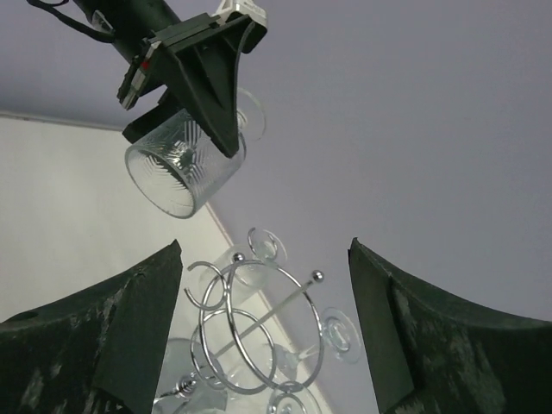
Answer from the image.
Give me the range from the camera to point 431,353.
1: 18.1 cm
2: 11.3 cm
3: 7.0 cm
3: 7.0 cm

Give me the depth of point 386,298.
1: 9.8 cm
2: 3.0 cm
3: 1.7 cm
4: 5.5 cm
1: 9.8 cm

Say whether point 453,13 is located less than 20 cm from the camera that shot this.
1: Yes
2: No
2: No

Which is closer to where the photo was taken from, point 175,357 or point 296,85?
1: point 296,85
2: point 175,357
2: point 175,357

